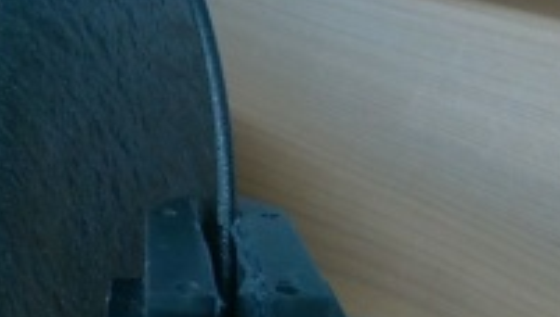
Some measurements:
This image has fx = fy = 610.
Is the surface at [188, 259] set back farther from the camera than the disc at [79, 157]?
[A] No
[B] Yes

A

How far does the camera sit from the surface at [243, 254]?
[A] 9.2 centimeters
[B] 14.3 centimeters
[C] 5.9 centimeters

A

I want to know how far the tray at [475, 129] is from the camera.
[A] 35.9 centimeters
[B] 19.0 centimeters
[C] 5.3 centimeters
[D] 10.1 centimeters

B

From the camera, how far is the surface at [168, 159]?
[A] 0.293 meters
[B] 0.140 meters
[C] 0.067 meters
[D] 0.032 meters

B

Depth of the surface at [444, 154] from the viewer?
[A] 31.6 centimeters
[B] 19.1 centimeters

B

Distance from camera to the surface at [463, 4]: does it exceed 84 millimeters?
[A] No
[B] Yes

B

